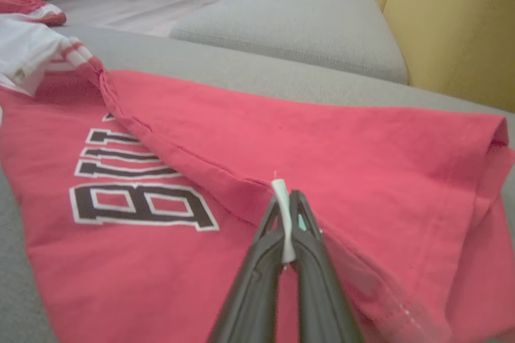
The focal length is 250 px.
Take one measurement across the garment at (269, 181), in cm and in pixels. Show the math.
Physical span ≈ 27.2 cm
Edges: (10, 182), (503, 181)
Apparent span = √((503 − 10)² + (182 − 181)²) = 493 px
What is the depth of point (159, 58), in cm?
29.2
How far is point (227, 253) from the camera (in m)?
0.12
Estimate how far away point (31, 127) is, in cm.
14.7
